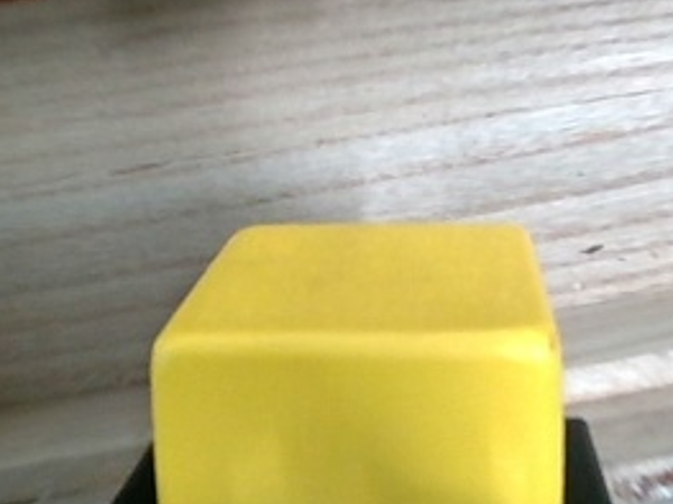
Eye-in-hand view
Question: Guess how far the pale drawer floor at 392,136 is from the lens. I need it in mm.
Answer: 259mm

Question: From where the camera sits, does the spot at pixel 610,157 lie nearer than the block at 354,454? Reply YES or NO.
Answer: NO

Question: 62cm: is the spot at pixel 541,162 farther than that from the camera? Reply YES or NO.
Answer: NO

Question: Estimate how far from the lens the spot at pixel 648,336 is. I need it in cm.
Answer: 24.4cm

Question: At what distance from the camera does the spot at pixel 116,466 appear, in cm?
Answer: 23.8cm

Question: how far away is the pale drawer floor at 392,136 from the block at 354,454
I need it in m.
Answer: 0.140m

